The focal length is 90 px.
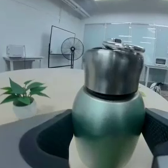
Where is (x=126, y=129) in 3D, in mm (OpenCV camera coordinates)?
(46, 55, 92)

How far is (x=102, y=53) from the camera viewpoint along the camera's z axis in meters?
0.082

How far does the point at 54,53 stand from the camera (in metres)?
2.731

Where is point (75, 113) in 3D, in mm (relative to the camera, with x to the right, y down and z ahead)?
(-11, 35, 111)

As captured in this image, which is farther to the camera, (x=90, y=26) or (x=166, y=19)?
(x=90, y=26)

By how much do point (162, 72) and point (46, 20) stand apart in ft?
14.784

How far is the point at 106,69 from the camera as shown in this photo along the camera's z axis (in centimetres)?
8.4

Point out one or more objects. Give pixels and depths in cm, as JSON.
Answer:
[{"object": "green bottle", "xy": [109, 127], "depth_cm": 9.4}, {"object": "steel lid", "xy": [113, 71], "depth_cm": 8.3}]

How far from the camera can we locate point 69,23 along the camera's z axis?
3.146m

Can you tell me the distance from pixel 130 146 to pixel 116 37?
3.746 meters

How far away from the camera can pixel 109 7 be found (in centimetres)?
282.0

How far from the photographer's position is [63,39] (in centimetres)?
285.5

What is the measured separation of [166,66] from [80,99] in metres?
3.066

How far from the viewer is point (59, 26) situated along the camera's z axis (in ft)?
9.285

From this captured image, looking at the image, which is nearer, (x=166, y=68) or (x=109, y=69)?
(x=109, y=69)

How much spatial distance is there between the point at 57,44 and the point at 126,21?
2.789 meters

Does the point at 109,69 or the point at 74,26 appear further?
the point at 74,26

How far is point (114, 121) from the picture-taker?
0.091m
